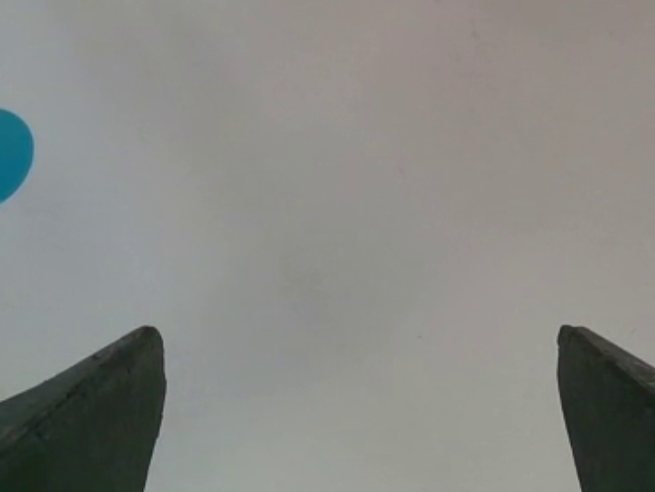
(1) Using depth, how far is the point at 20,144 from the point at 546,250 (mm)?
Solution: About 336 millimetres.
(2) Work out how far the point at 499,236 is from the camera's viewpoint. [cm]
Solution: About 39.2 centimetres.
